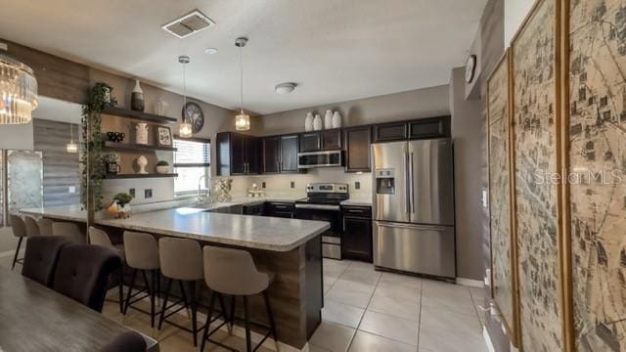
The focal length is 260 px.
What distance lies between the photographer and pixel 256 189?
550cm

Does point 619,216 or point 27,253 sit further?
point 27,253

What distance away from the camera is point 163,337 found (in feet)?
7.12

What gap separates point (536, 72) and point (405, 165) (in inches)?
93.9

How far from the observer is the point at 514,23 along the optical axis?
53.9 inches

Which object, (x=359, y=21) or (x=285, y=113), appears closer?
(x=359, y=21)

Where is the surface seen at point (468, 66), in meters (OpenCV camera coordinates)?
(1.67, -1.19, 2.76)

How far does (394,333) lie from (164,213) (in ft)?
9.49

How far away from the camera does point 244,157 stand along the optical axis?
192 inches

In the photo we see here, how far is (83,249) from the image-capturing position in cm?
157

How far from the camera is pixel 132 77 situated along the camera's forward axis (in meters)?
3.31

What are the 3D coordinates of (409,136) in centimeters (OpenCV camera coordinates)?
(143, -59, 381)

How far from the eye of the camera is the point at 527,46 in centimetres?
114

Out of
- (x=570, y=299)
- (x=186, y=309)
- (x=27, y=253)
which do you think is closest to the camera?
(x=570, y=299)

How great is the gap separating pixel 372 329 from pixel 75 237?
3.21 m

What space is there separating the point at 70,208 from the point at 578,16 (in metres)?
4.47

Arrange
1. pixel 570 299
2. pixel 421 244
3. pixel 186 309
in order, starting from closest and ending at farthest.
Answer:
pixel 570 299 < pixel 186 309 < pixel 421 244

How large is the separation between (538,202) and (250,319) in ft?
7.03

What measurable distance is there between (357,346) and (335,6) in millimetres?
2708

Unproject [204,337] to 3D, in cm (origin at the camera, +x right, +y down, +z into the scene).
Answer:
(-81, 121, 191)

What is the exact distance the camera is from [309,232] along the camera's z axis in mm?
2012

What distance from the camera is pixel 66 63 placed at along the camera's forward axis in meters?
2.75
